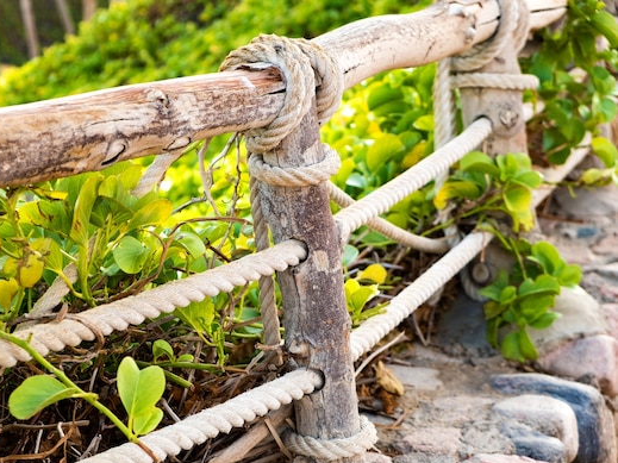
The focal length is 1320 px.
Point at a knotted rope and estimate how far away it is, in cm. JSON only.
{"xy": [298, 101], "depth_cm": 226.7}
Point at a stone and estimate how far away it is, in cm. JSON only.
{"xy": [543, 418], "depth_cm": 280.5}
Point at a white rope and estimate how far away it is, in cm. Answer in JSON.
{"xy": [411, 179], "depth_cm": 275.1}
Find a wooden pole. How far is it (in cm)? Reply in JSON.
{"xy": [317, 308], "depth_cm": 237.1}
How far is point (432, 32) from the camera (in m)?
2.800
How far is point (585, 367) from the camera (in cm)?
308.4
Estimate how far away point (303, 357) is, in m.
2.393
